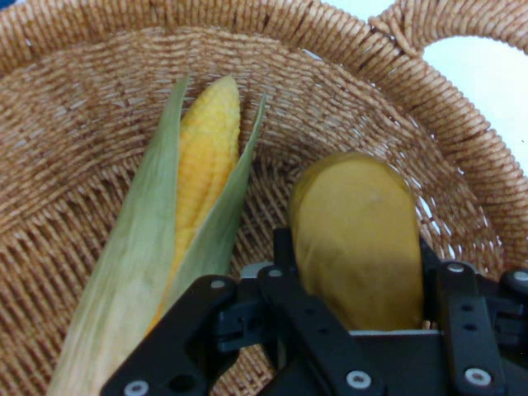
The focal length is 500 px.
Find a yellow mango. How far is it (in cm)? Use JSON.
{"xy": [355, 240], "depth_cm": 15.8}
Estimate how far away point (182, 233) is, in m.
0.19
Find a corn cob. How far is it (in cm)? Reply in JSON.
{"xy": [201, 157], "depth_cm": 19.8}
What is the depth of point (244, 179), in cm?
20.7
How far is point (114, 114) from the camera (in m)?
0.23
